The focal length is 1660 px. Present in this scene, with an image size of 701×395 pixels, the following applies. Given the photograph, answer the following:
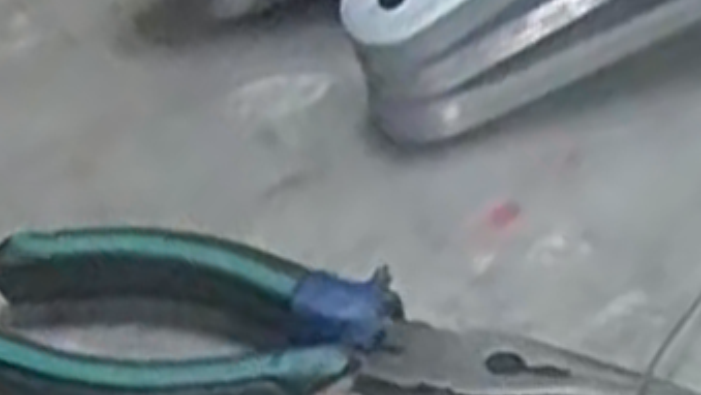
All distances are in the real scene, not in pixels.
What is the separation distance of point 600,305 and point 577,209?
0.114 ft

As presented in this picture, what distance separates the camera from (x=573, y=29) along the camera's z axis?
0.421 metres

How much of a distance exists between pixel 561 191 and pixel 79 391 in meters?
0.128

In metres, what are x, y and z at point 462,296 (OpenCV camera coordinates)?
(0.026, 0.023, 0.381)

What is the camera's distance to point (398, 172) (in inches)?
16.64

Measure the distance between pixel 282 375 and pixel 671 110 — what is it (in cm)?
14.0

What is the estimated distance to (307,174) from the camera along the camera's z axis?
1.393 ft

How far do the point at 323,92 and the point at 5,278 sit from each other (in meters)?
0.103

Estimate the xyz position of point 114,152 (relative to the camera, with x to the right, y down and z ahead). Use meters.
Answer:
(-0.061, -0.012, 0.438)

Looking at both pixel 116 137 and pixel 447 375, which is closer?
pixel 447 375

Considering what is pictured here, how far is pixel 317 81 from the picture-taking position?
45.1 centimetres

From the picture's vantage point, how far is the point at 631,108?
0.430 metres

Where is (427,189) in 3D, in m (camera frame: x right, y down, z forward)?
(0.019, -0.002, 0.419)

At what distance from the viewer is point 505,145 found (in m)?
0.426

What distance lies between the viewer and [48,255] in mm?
388

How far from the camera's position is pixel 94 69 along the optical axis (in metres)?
0.469

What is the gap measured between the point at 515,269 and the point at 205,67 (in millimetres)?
123

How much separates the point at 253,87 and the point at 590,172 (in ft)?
0.316

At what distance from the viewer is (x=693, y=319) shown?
36.8 centimetres

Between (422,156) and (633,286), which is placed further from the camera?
(422,156)
